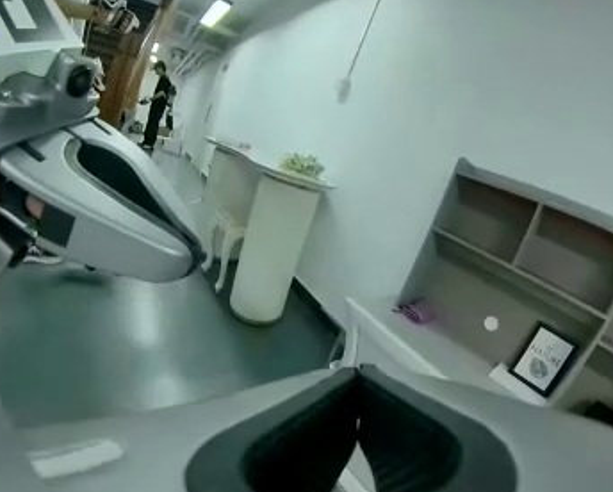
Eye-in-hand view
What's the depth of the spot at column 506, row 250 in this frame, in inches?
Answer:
29.1 in
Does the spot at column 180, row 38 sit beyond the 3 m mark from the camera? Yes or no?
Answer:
Yes
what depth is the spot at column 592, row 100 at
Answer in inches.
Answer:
19.5 in
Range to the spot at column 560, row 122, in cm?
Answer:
59.2 cm
